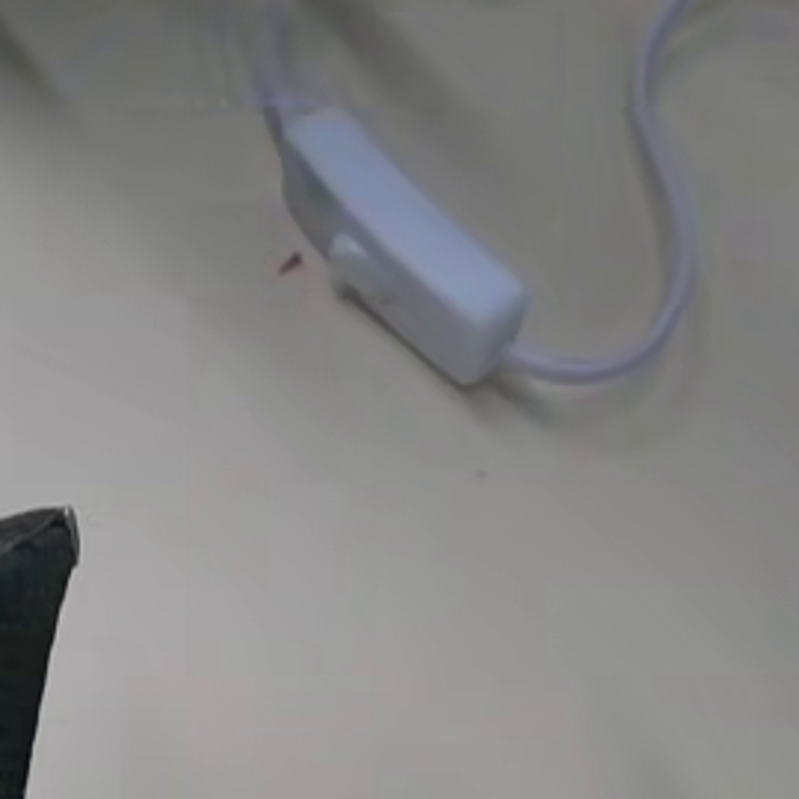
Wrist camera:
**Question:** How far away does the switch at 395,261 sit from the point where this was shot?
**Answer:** Approximately 0.227 m

